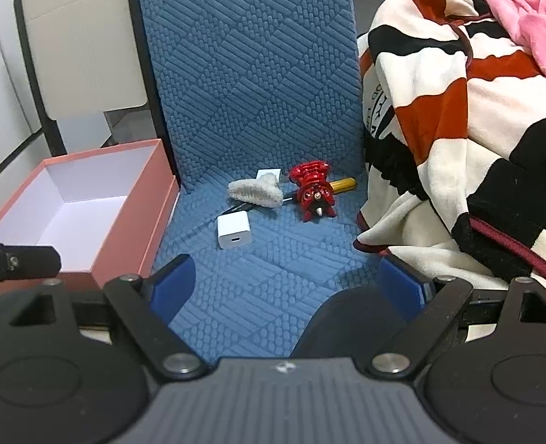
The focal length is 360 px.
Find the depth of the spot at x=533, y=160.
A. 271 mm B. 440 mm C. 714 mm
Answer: A.
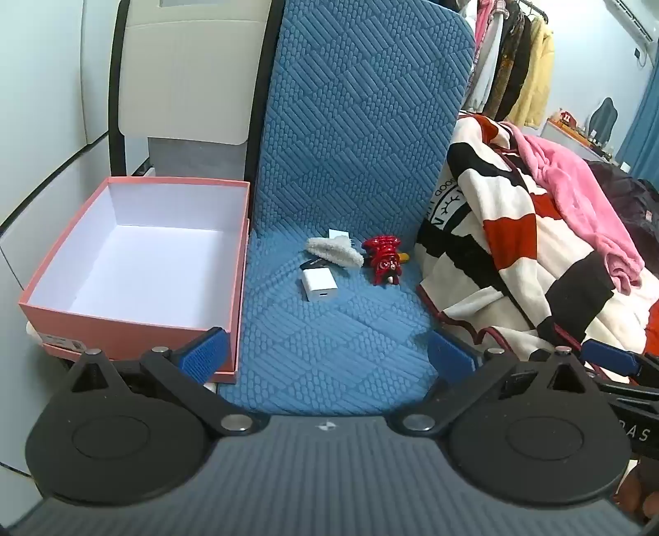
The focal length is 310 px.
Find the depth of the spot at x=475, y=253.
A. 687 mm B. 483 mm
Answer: B.
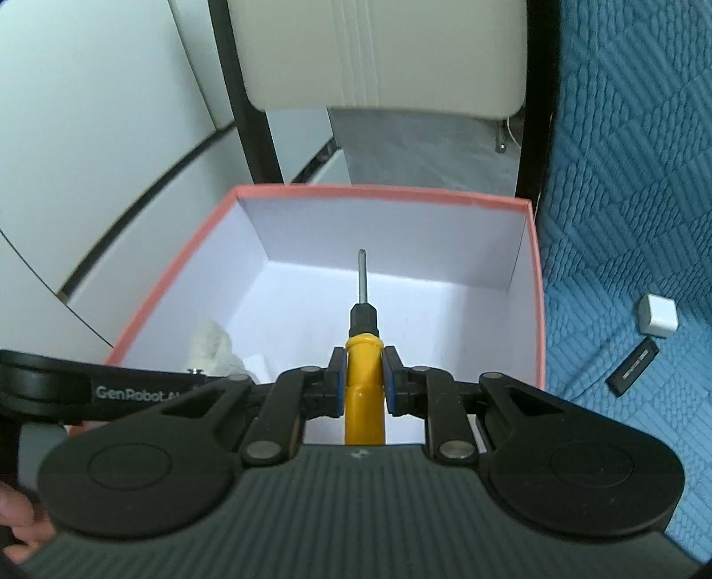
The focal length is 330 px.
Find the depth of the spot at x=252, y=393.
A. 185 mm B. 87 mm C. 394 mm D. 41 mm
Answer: B.
